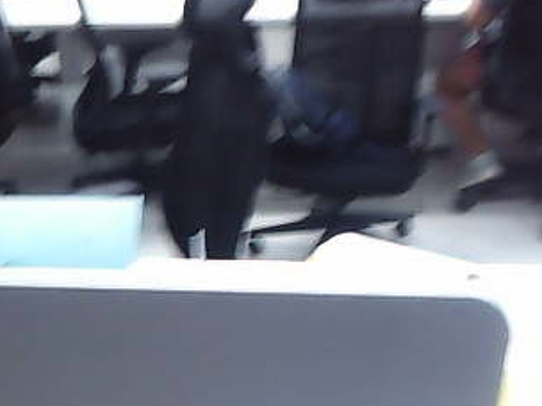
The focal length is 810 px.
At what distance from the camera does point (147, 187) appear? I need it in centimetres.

Depth: 353.3 cm.

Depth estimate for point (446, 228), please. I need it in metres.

Around 3.345 m.

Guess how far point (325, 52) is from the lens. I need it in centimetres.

Depth: 297.9 cm.

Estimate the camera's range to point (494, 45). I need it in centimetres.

Around 334.5 cm.

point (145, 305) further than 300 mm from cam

yes

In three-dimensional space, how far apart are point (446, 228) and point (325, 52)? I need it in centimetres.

They're about 89.8 cm apart.

